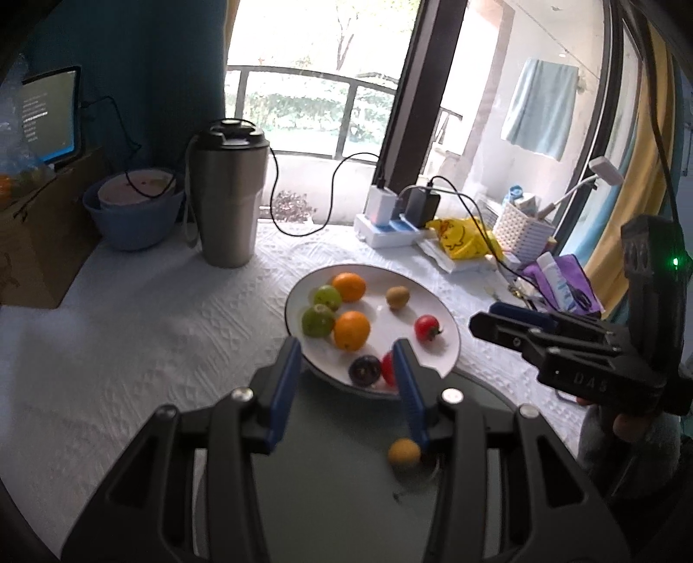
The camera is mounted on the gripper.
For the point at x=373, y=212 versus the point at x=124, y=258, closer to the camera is the point at x=124, y=258.
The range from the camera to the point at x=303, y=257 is 36.1 cm.
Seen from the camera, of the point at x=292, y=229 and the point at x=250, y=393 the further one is the point at x=292, y=229.
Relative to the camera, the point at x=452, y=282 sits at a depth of 38.3 cm.
